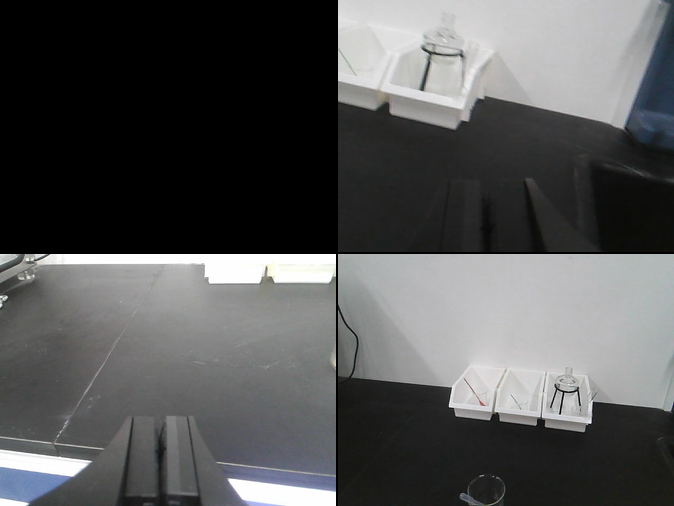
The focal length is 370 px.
<question>Report the depth value at point column 650, row 216. Answer in cm. No need to be exact.</question>
<answer>Around 67 centimetres.</answer>
<question>Work out how far point column 457, row 192 is from point column 396, row 100. Answer in cm. No need to be exact.</question>
<answer>Around 60 centimetres.</answer>
<question>Could you check which is nearer to the camera, point column 530, row 242 or point column 396, row 100?</question>
<answer>Point column 530, row 242.</answer>
<question>Quick one: depth of point column 627, row 153 (cm)? No need to be exact.</question>
<answer>Around 72 centimetres.</answer>
<question>Compute the depth of point column 457, row 192 in camera coordinates. Answer in cm. No need to be exact.</question>
<answer>Around 10 centimetres.</answer>
<question>What's the 3D distance point column 650, row 216 to point column 640, row 73 (cm)? No need to be exact.</question>
<answer>Around 30 centimetres.</answer>
<question>Determine whether point column 640, row 73 is positioned at a distance of less than 33 centimetres from the camera. True or false?</question>
<answer>False.</answer>
<question>Depth estimate for point column 641, row 137, please. Answer in cm. No need to be exact.</question>
<answer>Around 75 centimetres.</answer>
